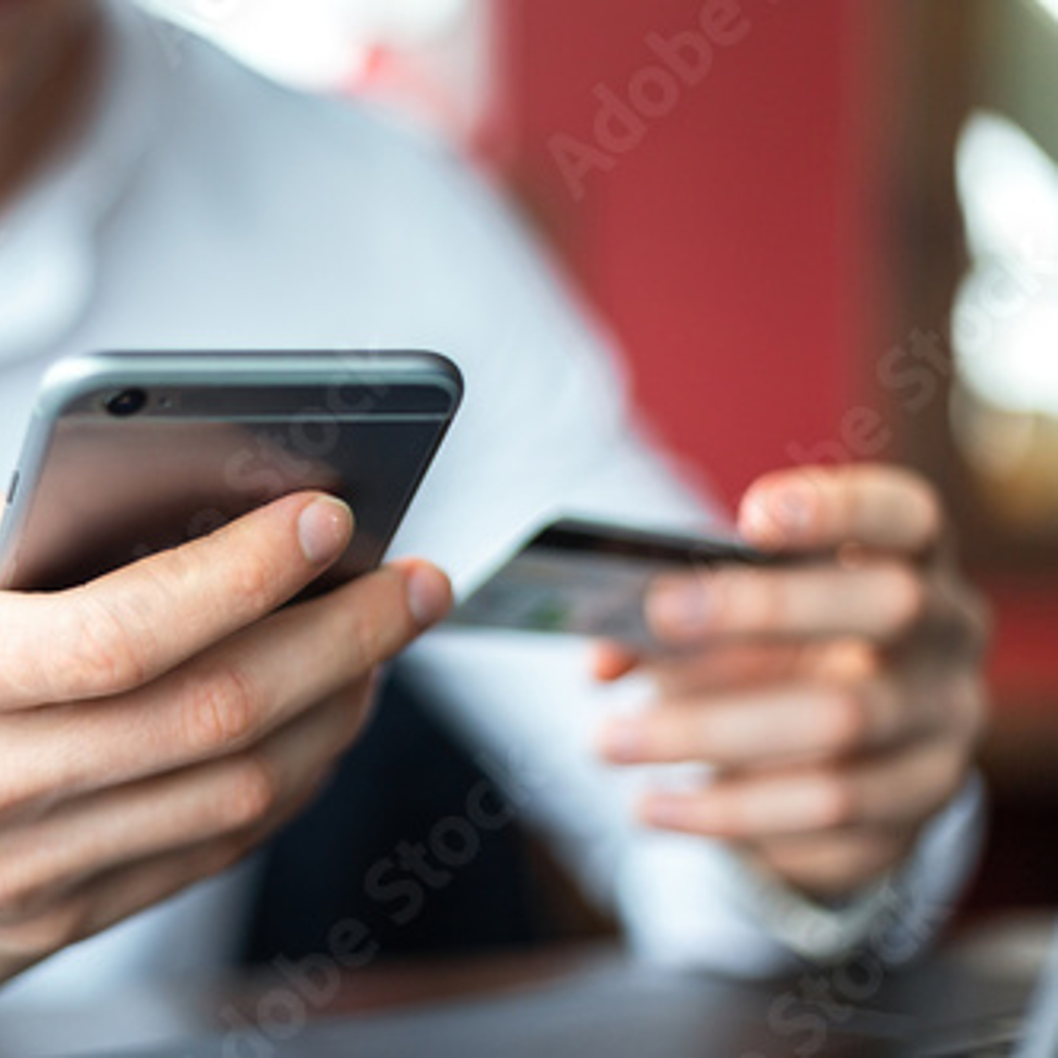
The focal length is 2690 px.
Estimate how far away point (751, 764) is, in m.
0.57
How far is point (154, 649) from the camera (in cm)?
40.3
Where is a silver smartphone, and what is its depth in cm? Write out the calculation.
Position in the image: (217, 455)
Edge pixels: (14, 494), (459, 398)
Size in pixels = √((459 − 14)² + (494 − 398)²) = 455 px
Real size ≈ 6.9 cm
Depth = focal length × real size / size in pixels = 2690 × 6.9 / 455 = 40.8 cm
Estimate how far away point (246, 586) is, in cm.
40.4
